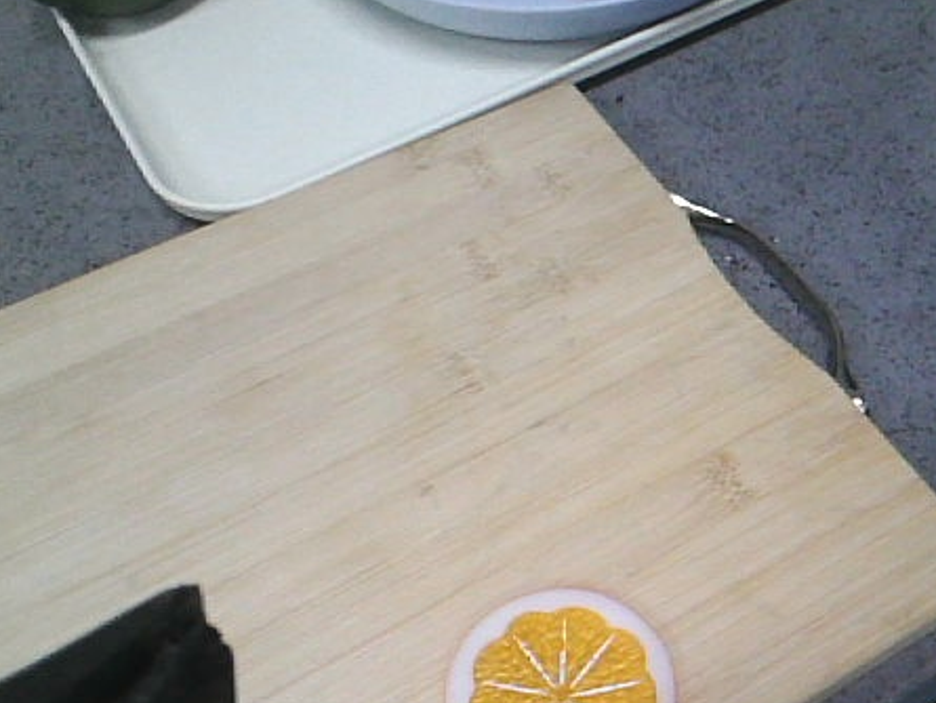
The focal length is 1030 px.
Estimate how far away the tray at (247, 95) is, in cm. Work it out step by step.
Actual size: about 23.2 cm
Opposite edges: (114, 120), (708, 24)
Size in pixels = sqrt((708 - 114)^2 + (120 - 24)^2) = 602 px
Distance = focal length * actual size / size in pixels = 1030 * 23.2 / 602 = 39.7 cm
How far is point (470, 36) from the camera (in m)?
0.425
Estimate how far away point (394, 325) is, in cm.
33.0
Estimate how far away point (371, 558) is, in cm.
28.6
